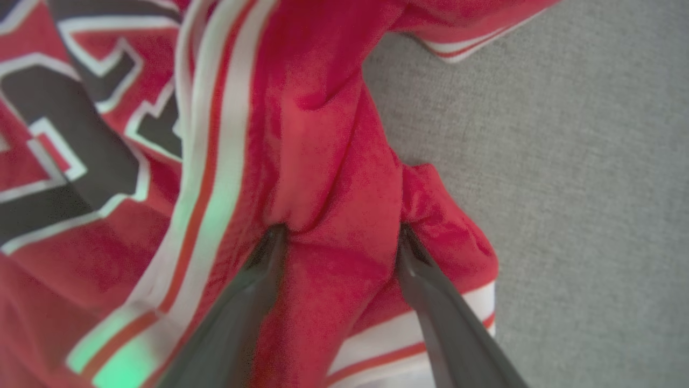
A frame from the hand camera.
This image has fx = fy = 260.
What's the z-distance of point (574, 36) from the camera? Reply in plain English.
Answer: Close to 11.5cm.
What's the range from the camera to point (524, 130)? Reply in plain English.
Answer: It's about 11.1cm away.
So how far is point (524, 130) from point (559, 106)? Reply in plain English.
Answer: I'd say 2.1cm.
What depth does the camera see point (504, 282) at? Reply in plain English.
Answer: 10.9cm from the camera.
